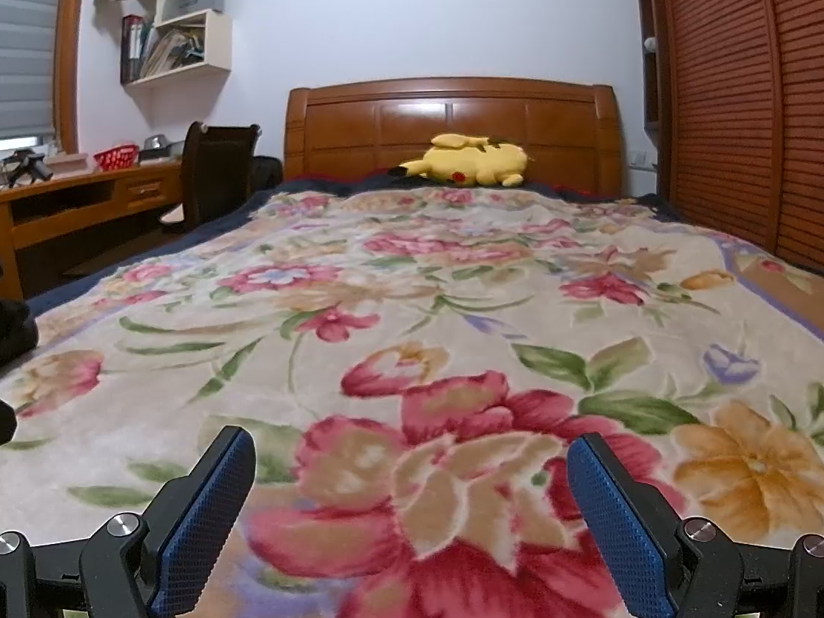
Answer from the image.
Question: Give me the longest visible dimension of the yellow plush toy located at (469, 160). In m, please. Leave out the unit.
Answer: 0.382

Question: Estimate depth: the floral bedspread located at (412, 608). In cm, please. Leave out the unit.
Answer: 17.5

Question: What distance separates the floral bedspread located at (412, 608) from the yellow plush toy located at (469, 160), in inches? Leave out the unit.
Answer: 63.2

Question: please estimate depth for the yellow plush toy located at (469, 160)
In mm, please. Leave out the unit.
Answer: 1612

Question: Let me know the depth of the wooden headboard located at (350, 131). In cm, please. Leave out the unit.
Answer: 185.9

